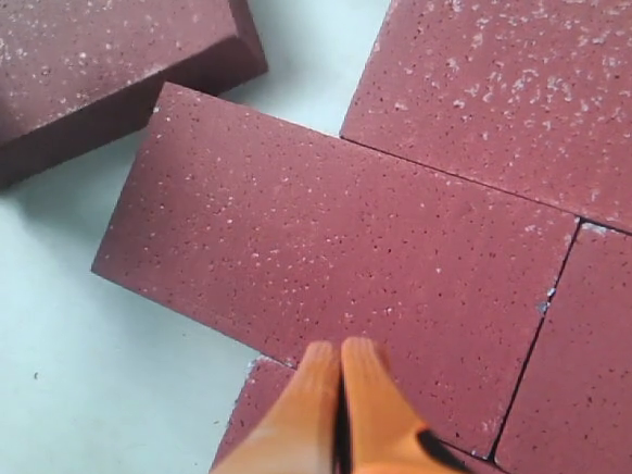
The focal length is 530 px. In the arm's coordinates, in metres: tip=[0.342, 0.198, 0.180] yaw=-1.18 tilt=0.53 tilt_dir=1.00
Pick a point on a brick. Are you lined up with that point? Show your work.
Brick: at (599, 432)
Where the gripper would land: (434, 327)
Offset right in the image ≈ 0.072 m
Offset up in the image ≈ -0.041 m
Image right, in the arm's axes = (cos(yaw), sin(yaw)) = (cos(-1.18), sin(-1.18)) = (0.381, -0.925)
Image up, in the arm's axes = (-sin(yaw), cos(yaw)) = (0.925, 0.381)
Move = offset right × image right + offset up × image up = 0.072 × (0.381, -0.925) + (-0.041) × (0.925, 0.381) = (-0.010, -0.082) m
Target = tip + move = (0.342, 0.198) + (-0.010, -0.082) = (0.332, 0.116) m
Length of the move = √((-0.010)² + (-0.082)²) = 0.083 m
Lined up (within 0.02 m)? 0.083 ≥ 0.02, so no
